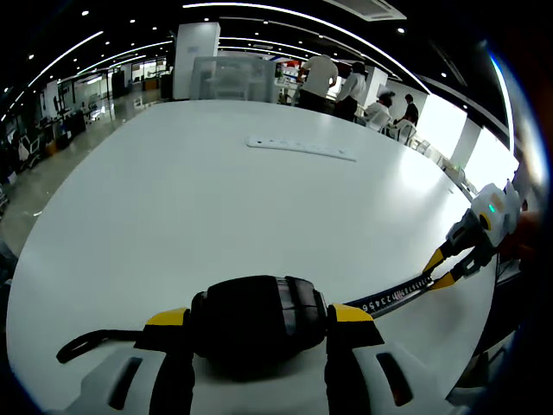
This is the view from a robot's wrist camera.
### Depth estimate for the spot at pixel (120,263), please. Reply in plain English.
In camera coordinates, the spot at pixel (120,263) has a depth of 151 mm.

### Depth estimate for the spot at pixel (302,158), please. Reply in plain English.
In camera coordinates, the spot at pixel (302,158) has a depth of 354 mm.

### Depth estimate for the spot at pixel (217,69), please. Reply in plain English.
In camera coordinates, the spot at pixel (217,69) has a depth of 708 mm.

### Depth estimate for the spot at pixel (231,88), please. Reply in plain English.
In camera coordinates, the spot at pixel (231,88) has a depth of 781 mm.

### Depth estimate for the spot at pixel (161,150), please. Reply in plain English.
In camera coordinates, the spot at pixel (161,150) has a depth of 318 mm.

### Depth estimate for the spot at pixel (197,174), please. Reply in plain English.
In camera coordinates, the spot at pixel (197,174) has a depth of 271 mm.

